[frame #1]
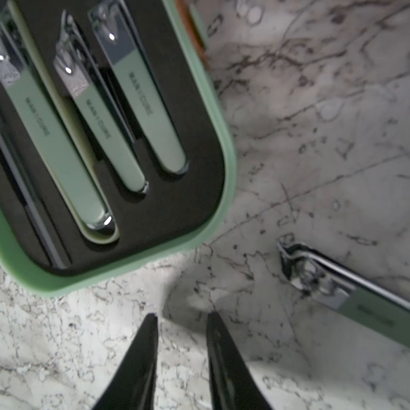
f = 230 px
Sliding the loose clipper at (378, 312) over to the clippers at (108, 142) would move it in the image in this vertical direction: up.
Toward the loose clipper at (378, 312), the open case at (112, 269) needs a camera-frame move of 89 mm to the right, 7 mm down and 19 mm back.
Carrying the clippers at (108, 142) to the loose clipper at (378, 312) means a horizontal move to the right in the frame.
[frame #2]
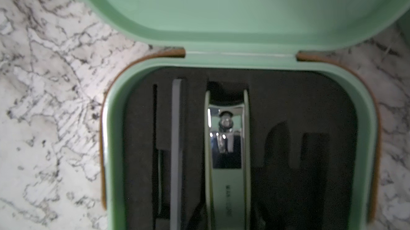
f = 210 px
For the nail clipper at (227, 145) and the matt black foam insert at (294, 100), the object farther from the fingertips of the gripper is the matt black foam insert.
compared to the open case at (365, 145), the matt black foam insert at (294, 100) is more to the left in this shot.
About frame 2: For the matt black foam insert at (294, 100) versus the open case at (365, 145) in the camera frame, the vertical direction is up.
